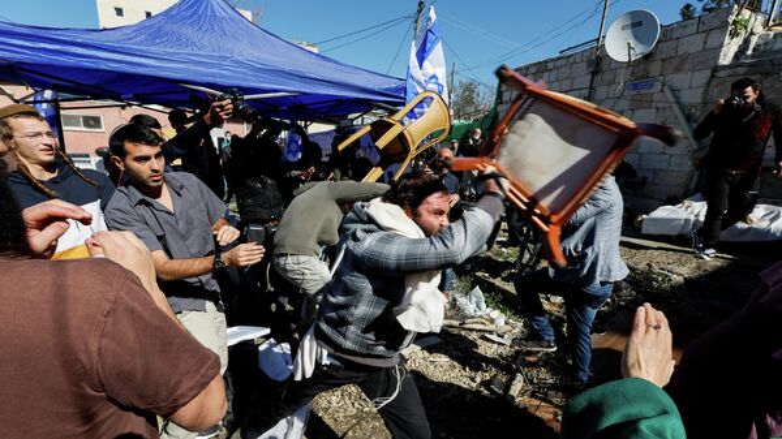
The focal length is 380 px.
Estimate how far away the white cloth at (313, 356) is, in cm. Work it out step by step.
Edge pixels: (311, 325), (311, 376)
Physical span across the line of sight ≈ 25.6 cm
Apparent span = 376 - 325 = 51 px
Depth = focal length * physical span / apparent span = 380 * 25.6 / 51 = 190.7 cm
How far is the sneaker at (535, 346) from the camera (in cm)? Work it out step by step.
Edge pixels: (513, 344), (557, 346)
Physical span across the line of sight ≈ 37.9 cm
Apparent span = sqrt((557 - 513)^2 + (346 - 344)^2) = 44 px
Depth = focal length * physical span / apparent span = 380 * 37.9 / 44 = 327.3 cm
